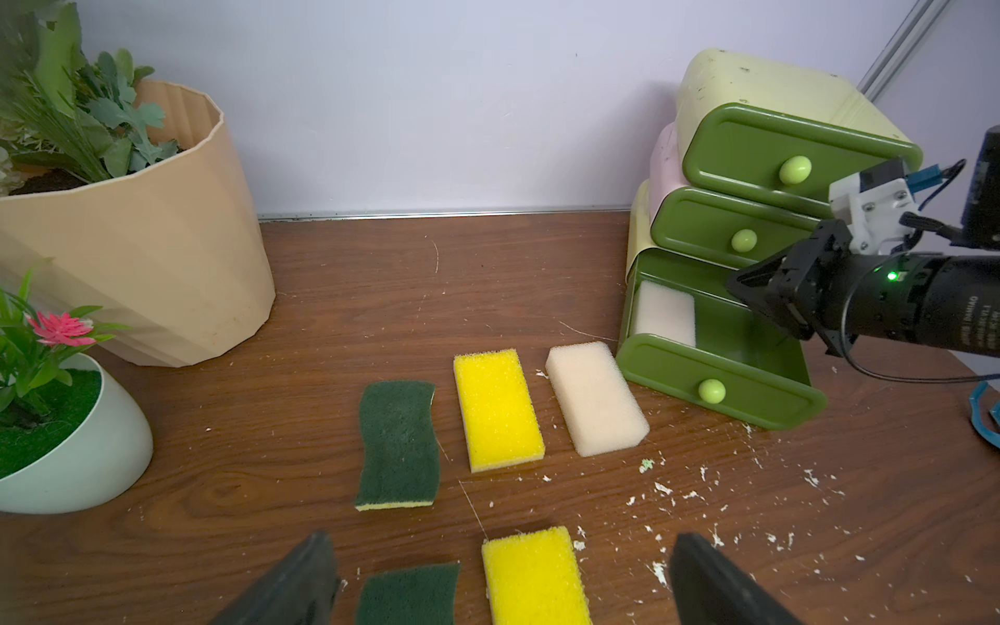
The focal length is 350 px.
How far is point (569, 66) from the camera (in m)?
0.48
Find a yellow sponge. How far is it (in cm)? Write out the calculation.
Location: (498, 413)
Edges: (490, 352), (508, 465)
Size in the image = √((508 − 490)² + (465 − 352)²) = 114 px
Physical size ≈ 11.2 cm
Distance from the camera = focal length × physical size / size in the image = 350 × 11.2 / 114 = 34.4 cm
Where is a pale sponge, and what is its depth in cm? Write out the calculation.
Location: (605, 422)
Edges: (577, 344), (617, 450)
Size in the image = √((617 − 577)² + (450 − 344)²) = 113 px
Physical size ≈ 11.3 cm
Distance from the camera = focal length × physical size / size in the image = 350 × 11.3 / 113 = 35.0 cm
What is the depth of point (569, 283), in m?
0.50
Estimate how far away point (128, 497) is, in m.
0.28
